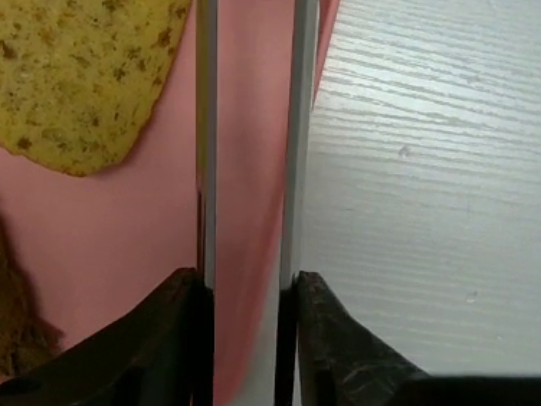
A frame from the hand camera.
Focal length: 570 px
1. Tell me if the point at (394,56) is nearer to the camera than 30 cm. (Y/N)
Y
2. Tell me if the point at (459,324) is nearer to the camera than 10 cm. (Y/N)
N
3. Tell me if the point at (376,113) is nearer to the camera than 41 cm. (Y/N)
Y
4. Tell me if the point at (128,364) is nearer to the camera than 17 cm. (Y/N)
Y
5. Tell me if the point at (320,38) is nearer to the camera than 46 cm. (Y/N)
Y
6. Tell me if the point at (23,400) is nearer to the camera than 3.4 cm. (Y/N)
N
